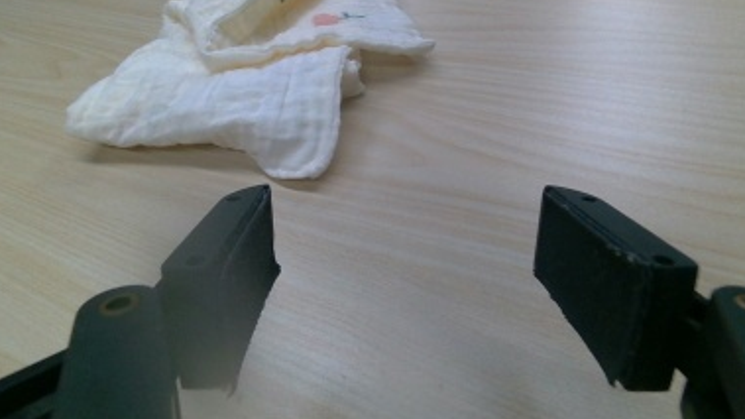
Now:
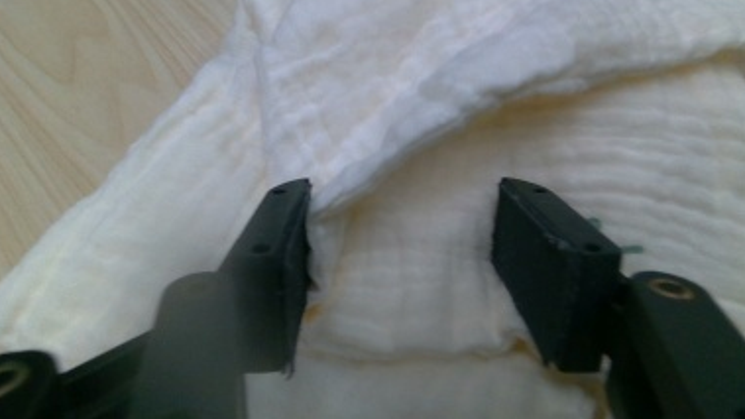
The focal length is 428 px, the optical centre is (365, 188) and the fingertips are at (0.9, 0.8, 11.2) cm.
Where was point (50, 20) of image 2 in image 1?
[33, 61]
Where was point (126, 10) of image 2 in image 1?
[87, 47]
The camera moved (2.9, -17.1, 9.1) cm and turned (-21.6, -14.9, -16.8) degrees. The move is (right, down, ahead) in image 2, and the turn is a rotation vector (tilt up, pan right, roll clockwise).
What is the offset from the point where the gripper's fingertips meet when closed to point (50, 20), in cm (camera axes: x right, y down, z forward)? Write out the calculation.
Same point in image 1: (33, 61)
Lens distortion: small
Corrected for the turn = (33, 61) rotated by (21.6, 14.9, 16.8) degrees = (205, -198)
Parallax in y = -198 − 20 = -218 px
Pixels from centre = -198 − 188 = -386 px
Depth = (focal length × move down − pixels from centre × move ahead) ÷ parallax = (428 × (-17.1) − (-386) × 9.1) ÷ (-218) = (-7318.8 − (-3512.6)) ÷ (-218) = -3806.2 ÷ (-218) = 17.5 cm
Right of the camera ≈ -13.1 cm
Down from the camera ≈ -6.9 cm
Offset = (right, down, depth) − fingertips = (-13.1, -6.9, 17.5) − (0.9, 0.8, 11.2) = (-14.0, -7.7, 6.3) cm
Between the fingers? no
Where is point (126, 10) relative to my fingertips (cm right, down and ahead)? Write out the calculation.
Same point in image 1: (87, 47)
Lens distortion: small
Corrected for the turn = (87, 47) rotated by (21.6, 14.9, 16.8) degrees = (258, -208)
Parallax in y = -208 − 10 = -218 px
Pixels from centre = -208 − 188 = -396 px
Depth = (focal length × move down − pixels from centre × move ahead) ÷ parallax = (428 × (-17.1) − (-396) × 9.1) ÷ (-218) = (-7318.8 − (-3603.6)) ÷ (-218) = -3715.2 ÷ (-218) = 17.0 cm
Right of the camera ≈ -9.6 cm
Down from the camera ≈ -7.2 cm
Offset = (right, down, depth) − fingertips = (-9.6, -7.2, 17.0) − (0.9, 0.8, 11.2) = (-10.5, -8.0, 5.8) cm
Between the fingers? no
